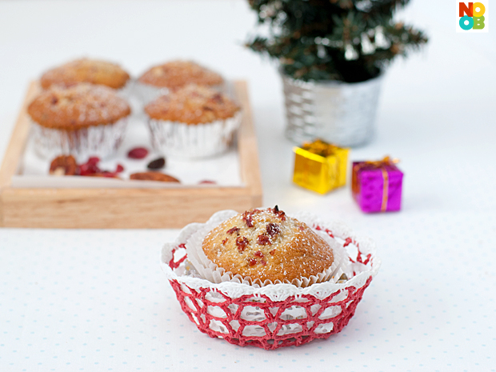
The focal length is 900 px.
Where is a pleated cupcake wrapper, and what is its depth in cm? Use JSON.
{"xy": [227, 276], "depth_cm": 46.9}
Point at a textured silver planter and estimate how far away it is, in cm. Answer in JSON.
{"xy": [331, 110], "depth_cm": 72.7}
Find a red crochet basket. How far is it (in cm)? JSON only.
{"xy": [272, 301], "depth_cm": 45.1}
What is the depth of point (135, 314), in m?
0.515
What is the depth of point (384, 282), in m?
0.549
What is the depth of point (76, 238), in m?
0.606
